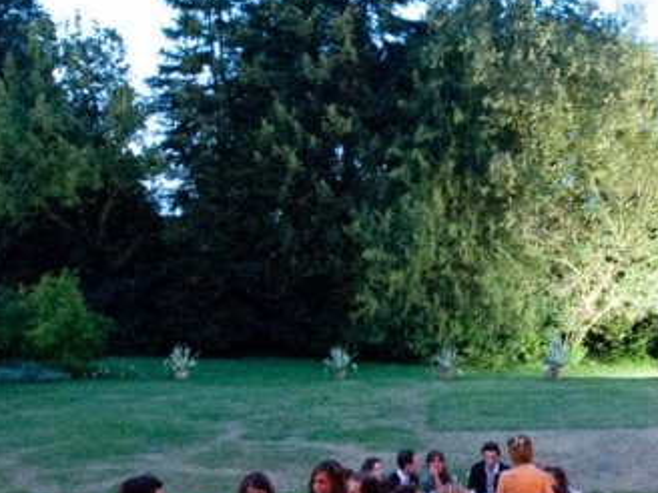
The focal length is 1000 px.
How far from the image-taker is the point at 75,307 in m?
29.1

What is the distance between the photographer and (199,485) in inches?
605

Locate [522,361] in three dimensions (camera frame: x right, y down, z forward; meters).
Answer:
(6.31, 3.75, 32.09)

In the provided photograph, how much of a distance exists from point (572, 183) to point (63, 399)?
645 inches

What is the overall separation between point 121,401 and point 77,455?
5456 mm

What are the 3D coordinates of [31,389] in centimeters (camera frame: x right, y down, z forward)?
(-686, 348, 2545)

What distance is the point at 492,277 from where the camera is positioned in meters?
31.9

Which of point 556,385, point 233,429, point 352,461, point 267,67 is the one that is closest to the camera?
point 352,461

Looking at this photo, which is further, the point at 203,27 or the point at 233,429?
the point at 203,27

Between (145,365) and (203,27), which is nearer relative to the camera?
(145,365)

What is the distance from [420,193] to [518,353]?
6.19 m

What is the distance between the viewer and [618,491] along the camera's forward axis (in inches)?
543

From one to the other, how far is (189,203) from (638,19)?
61.4 ft

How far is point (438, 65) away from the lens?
34296 millimetres

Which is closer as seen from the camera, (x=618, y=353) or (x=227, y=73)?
(x=618, y=353)

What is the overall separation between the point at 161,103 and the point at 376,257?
13611 millimetres

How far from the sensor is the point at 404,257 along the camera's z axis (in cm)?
3288

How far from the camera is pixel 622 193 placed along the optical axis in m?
30.2

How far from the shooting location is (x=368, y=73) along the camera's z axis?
1478 inches

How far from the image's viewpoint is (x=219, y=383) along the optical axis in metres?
27.0

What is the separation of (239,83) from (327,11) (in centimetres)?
418

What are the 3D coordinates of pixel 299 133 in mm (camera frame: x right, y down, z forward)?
(-832, -3882, 36350)

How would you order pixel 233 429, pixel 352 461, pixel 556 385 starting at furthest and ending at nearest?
1. pixel 556 385
2. pixel 233 429
3. pixel 352 461
